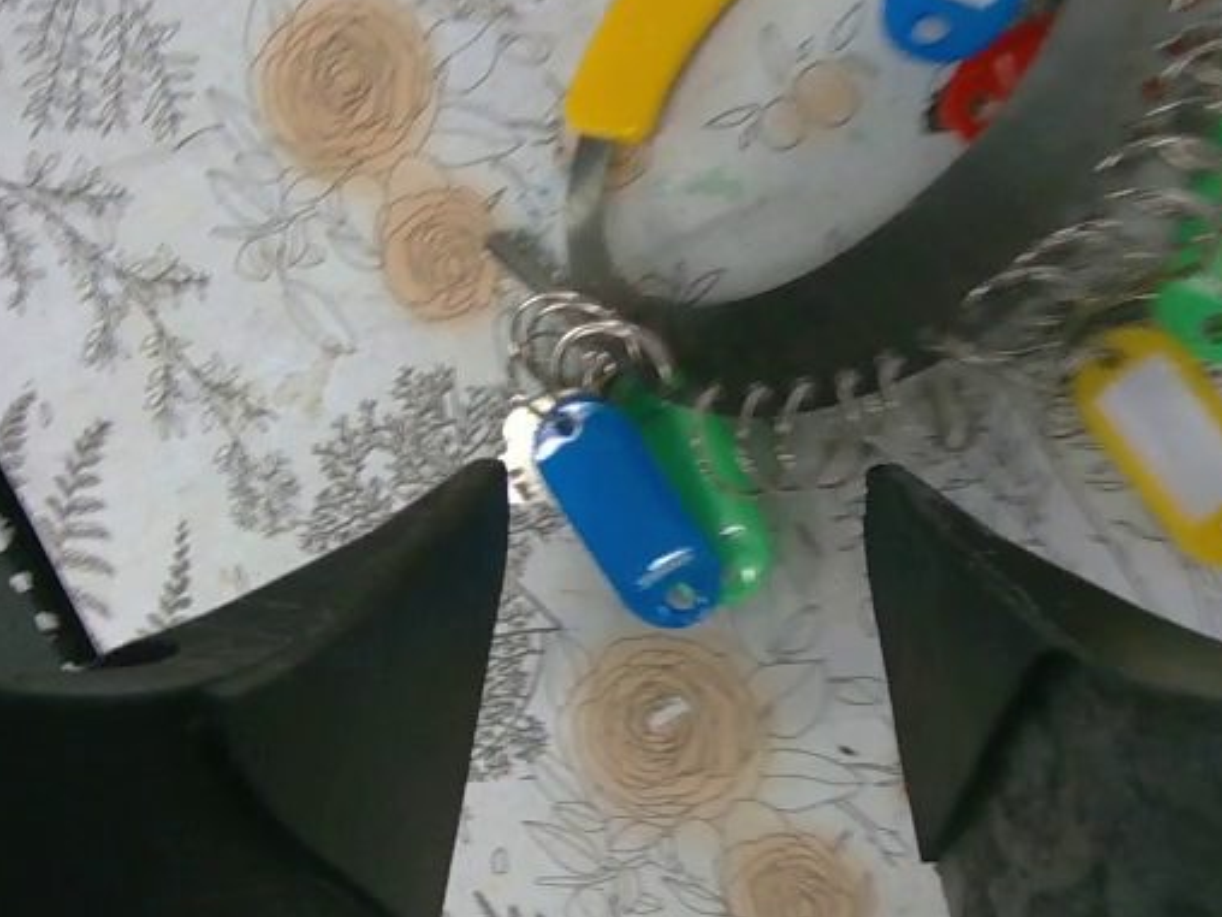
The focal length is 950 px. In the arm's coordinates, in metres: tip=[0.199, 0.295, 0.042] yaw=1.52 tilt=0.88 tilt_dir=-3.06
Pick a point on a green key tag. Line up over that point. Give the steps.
Green key tag: at (732, 516)
Where the gripper would land: (707, 470)
Error right in the image ≈ 0.004 m
Error up in the image ≈ -0.009 m
Image right, in the arm's axes = (cos(yaw), sin(yaw)) = (cos(1.52), sin(1.52)) = (0.051, 0.999)
Image up, in the arm's axes = (-sin(yaw), cos(yaw)) = (-0.999, 0.051)
Move = error right * image right + error up * image up = 0.004 * (0.051, 0.999) + (-0.009) * (-0.999, 0.051) = (0.009, 0.004) m
Goal = tip + move = (0.199, 0.295) + (0.009, 0.004) = (0.208, 0.299) m
Length of the move = sqrt(0.009^2 + 0.004^2) = 0.010 m
Lined up to begin with (within 0.02 m)? 0.010 < 0.02, so yes
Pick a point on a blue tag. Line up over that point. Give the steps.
Blue tag: at (629, 516)
Where the gripper would land: (707, 470)
Error right in the image ≈ -0.015 m
Error up in the image ≈ -0.009 m
Image right, in the arm's axes = (cos(yaw), sin(yaw)) = (cos(1.52), sin(1.52)) = (0.051, 0.999)
Image up, in the arm's axes = (-sin(yaw), cos(yaw)) = (-0.999, 0.051)
Move = error right * image right + error up * image up = -0.015 * (0.051, 0.999) + (-0.009) * (-0.999, 0.051) = (0.008, -0.015) m
Goal = tip + move = (0.199, 0.295) + (0.008, -0.015) = (0.207, 0.280) m
Length of the move = sqrt(0.008^2 + (-0.015)^2) = 0.017 m
Lined up to begin with (within 0.02 m)? 0.017 < 0.02, so yes
